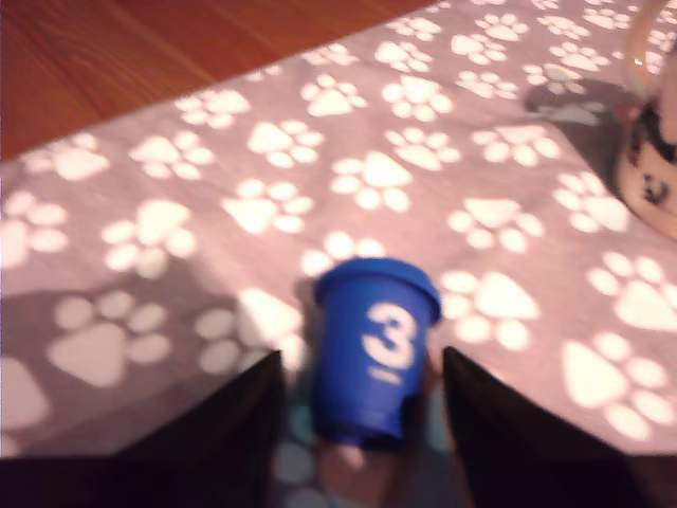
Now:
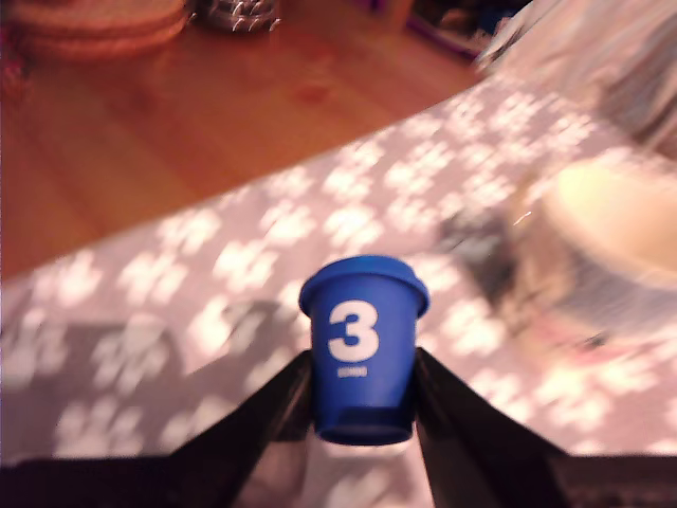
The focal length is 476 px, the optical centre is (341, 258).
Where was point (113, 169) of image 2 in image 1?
[114, 54]
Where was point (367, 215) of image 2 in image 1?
[429, 89]
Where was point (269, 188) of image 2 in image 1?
[302, 67]
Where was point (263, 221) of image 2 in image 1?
[299, 99]
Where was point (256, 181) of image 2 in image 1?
[285, 61]
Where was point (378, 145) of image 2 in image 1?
[432, 19]
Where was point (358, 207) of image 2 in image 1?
[416, 82]
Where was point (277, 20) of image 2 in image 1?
out of view
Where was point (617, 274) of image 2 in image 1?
out of view
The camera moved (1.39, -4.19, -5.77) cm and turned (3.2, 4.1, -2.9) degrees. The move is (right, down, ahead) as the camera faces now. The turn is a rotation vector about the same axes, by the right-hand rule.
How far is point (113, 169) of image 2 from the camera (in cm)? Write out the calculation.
Same point in image 1: (114, 54)
Lens distortion: small
Without the rotation = (114, 54) rotated by (-3.2, -4.1, 2.9) degrees = (87, 66)
Shift in y = 66 - 169 = -103 px
Pixels from centre = 66 - 258 = -192 px
Depth = (focal length * move down - pixels from centre * move ahead) / shift = (476 * (-4.19) - (-192) * (-5.77)) / (-103) = (-1994.44 - 1107.84) / (-103) = -3102.28 / (-103) = 30.1 cm
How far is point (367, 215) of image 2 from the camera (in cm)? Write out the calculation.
Same point in image 1: (429, 89)
Lens distortion: small
Without the rotation = (429, 89) rotated by (-3.2, -4.1, 2.9) degrees = (400, 124)
Shift in y = 124 - 215 = -91 px
Pixels from centre = 124 - 258 = -134 px
Depth = (focal length * move down - pixels from centre * move ahead) / shift = (476 * (-4.19) - (-134) * (-5.77)) / (-91) = (-1994.44 - 773.18) / (-91) = -2767.62 / (-91) = 30.4 cm
